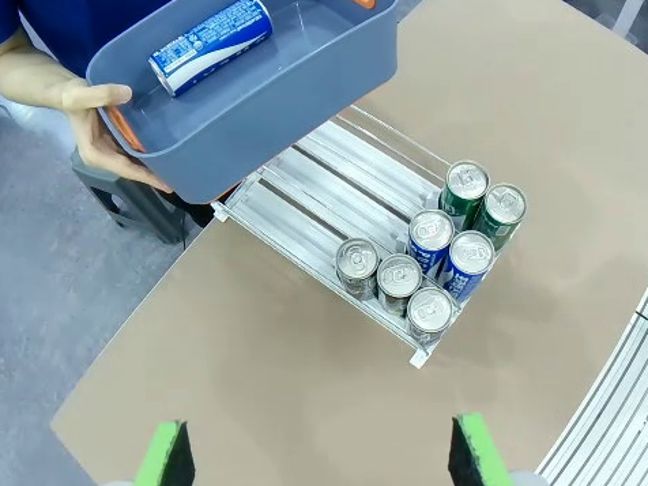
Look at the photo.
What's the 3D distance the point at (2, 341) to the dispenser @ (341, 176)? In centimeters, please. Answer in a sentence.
The point at (2, 341) and the dispenser @ (341, 176) sit about 168.7 cm from each other.
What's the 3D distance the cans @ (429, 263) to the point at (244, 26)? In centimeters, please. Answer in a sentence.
The cans @ (429, 263) and the point at (244, 26) sit about 34.3 cm from each other.
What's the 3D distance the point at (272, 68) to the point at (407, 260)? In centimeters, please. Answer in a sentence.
The point at (272, 68) and the point at (407, 260) sit about 26.2 cm from each other.
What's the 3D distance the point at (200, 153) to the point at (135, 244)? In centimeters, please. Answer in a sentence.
The point at (200, 153) and the point at (135, 244) sit about 147.3 cm from each other.
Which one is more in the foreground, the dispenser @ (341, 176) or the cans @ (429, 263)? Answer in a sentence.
For the dispenser @ (341, 176) versus the cans @ (429, 263), closer to the camera is the cans.
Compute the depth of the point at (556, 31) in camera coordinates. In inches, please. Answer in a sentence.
The range from the camera to the point at (556, 31) is 31.3 in.
